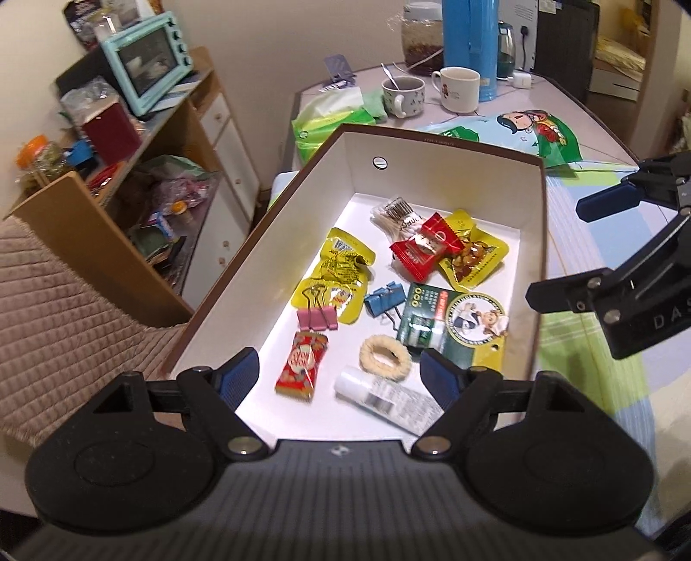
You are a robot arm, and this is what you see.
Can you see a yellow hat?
nope
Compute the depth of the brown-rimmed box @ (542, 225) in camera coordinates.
9.4 in
